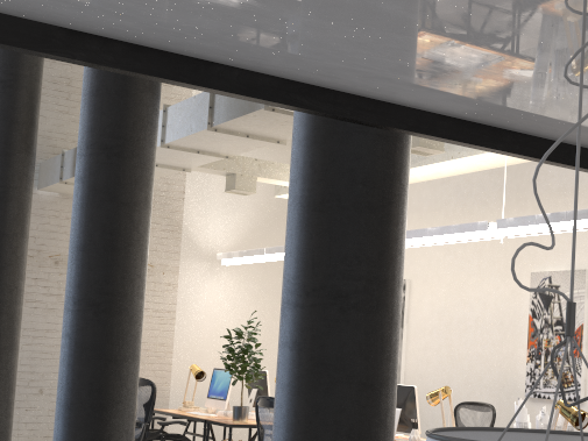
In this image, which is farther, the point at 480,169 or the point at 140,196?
the point at 480,169

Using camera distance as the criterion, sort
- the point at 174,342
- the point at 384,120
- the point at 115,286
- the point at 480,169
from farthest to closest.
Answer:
the point at 174,342
the point at 480,169
the point at 115,286
the point at 384,120

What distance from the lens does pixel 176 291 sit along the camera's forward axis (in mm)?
12039

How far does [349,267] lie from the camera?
4274 millimetres

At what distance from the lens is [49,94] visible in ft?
37.8

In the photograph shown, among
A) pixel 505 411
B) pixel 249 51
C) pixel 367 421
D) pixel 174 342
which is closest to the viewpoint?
pixel 249 51

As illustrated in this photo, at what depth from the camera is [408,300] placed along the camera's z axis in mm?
11411

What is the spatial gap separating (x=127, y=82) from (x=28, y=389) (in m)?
5.12

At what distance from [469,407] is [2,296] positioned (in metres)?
4.40

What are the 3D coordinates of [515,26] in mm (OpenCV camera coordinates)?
(564, -496, 2624)

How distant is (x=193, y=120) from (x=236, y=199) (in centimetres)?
470

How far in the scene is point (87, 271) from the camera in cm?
699

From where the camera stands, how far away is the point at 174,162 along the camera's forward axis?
9055 millimetres

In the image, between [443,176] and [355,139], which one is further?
[443,176]

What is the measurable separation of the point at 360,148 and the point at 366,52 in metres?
1.38

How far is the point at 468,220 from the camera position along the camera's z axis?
10651mm

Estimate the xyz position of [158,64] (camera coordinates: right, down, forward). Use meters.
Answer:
(-0.39, -0.45, 3.10)

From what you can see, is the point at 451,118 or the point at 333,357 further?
the point at 333,357

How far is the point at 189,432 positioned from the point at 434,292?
299cm

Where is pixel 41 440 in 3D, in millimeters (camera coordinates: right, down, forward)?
(-2669, 2341, 11160)

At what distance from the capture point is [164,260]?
12.0 meters

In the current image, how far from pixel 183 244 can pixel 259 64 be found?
9062 mm

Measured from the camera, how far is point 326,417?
13.8 ft
